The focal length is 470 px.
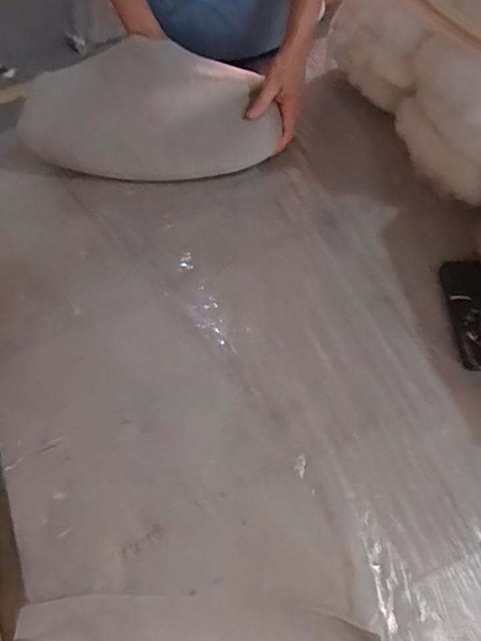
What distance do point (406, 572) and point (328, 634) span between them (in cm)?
10.6

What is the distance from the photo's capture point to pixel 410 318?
0.639 metres

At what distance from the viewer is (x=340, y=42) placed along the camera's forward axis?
80.1cm

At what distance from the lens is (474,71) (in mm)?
595

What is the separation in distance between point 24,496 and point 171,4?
86.2 cm

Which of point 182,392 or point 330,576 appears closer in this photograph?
point 330,576

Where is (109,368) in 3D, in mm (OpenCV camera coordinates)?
(-176, 65, 632)

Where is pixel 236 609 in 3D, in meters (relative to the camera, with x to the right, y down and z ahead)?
(-0.004, 0.301, 0.489)

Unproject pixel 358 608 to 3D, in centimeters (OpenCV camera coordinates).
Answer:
(12.1, 29.5, 48.2)

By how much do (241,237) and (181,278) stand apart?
0.116 meters

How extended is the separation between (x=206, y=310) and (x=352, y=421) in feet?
0.805

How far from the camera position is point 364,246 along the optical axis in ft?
2.290

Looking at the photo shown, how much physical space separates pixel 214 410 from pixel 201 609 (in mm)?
218

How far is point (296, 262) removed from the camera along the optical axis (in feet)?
2.268

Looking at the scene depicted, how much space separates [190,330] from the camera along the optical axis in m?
0.648

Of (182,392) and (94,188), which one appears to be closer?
(182,392)

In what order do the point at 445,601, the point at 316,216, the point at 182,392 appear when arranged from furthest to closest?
1. the point at 316,216
2. the point at 182,392
3. the point at 445,601

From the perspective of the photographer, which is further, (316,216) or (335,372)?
(316,216)

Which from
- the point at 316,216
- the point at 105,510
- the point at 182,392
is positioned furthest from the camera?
the point at 316,216

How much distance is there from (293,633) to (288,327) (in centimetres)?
34.8

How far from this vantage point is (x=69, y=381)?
2.077 ft

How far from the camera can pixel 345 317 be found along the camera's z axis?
0.638 m

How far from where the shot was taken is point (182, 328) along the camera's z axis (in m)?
0.651
